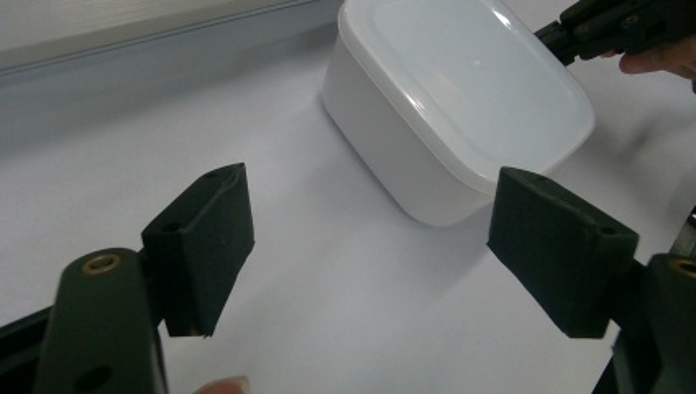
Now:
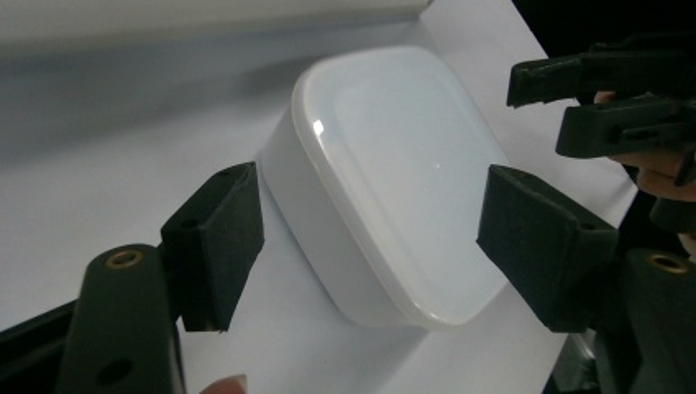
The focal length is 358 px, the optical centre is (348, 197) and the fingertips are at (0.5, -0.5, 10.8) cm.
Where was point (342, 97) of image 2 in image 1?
[380, 9]
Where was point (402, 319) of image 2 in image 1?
[477, 197]
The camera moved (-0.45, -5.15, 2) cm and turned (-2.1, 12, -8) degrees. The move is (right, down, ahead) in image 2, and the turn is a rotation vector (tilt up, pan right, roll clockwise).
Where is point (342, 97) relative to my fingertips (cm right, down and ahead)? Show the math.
Match in image 1: (380, 9)
Lens distortion: small
With the camera's turn undone = (380, 9) rotated by (2.1, -12, 8) degrees = (332, -6)
Shift in y = -6 - 97 = -103 px
Pixels from centre = -6 - 197 = -203 px
Depth = (focal length * move down - pixels from centre * move ahead) / shift = (358 * (-5.15) - (-203) * 2) / (-103) = (-1843.7 - (-406)) / (-103) = -1437.7 / (-103) = 14.0 cm
Right of the camera = (x - centre x) * depth / focal length = (342 - 348) * 14.0 / 358 = -0.2 cm
Down from the camera = (y - centre y) * depth / focal length = (97 - 197) * 14.0 / 358 = -3.9 cm
Offset = (right, down, depth) - fingertips = (-0.2, -3.9, 14.0) - (0.5, -0.5, 10.8) = (-0.7, -3.4, 3.2) cm
Would the fingertips close on that exact spot? no
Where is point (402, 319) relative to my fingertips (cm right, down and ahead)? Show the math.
Match in image 1: (477, 197)
Lens distortion: small
With the camera's turn undone = (477, 197) rotated by (2.1, -12, 8) degrees = (397, 196)
Shift in y = 196 - 319 = -123 px
Pixels from centre = 196 - 197 = -1 px
Depth = (focal length * move down - pixels from centre * move ahead) / shift = (358 * (-5.15) - (-1) * 2) / (-123) = (-1843.7 - (-2)) / (-123) = -1841.7 / (-123) = 15.0 cm
Right of the camera = (x - centre x) * depth / focal length = (402 - 348) * 15.0 / 358 = 2.3 cm
Down from the camera = (y - centre y) * depth / focal length = (319 - 197) * 15.0 / 358 = 5.1 cm
Offset = (right, down, depth) - fingertips = (2.3, 5.1, 15.0) - (0.5, -0.5, 10.8) = (1.8, 5.6, 4.2) cm
Would the fingertips close on that exact spot? no
